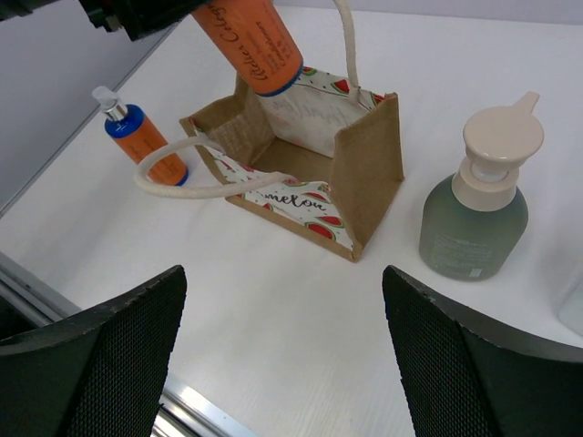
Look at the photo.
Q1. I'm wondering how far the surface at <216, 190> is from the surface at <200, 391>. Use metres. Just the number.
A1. 0.252

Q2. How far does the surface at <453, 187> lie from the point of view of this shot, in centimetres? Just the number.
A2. 29.3

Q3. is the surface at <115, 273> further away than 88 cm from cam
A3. no

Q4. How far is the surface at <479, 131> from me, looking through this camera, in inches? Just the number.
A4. 9.5

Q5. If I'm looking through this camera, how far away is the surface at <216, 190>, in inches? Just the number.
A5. 11.3

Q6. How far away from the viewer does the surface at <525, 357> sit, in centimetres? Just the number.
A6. 6.0

